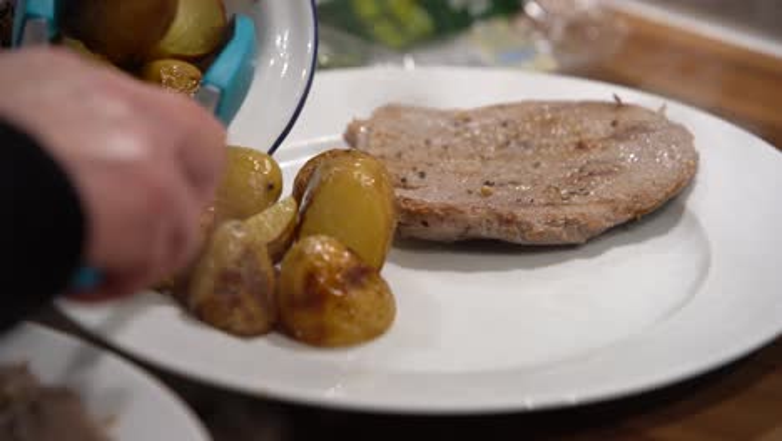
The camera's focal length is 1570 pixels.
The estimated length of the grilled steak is 6.2 in.
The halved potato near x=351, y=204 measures 1.6 in across.
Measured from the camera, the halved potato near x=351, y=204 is 24.3 in away.
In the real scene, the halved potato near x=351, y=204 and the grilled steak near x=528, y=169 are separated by 4.9 in, point to point.
